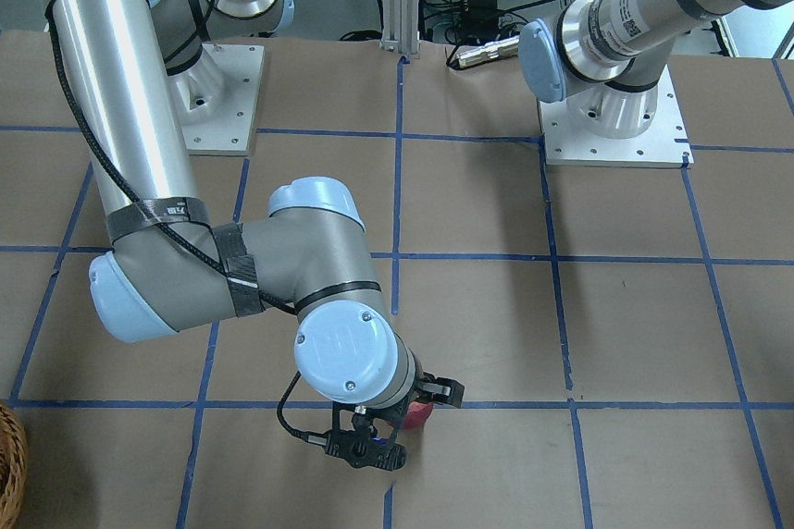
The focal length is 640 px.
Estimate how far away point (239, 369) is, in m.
0.868
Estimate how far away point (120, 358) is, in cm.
86.8
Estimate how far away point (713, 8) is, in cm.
67.8
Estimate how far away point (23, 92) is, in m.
1.097
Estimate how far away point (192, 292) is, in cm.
51.3
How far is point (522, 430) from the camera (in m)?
0.844
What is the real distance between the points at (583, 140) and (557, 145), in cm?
4.7
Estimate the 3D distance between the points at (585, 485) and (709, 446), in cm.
17.7
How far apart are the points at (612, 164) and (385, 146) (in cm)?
38.2
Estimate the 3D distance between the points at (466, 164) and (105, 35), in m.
0.633
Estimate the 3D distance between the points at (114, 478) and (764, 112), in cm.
118.8
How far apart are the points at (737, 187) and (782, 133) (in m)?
0.174
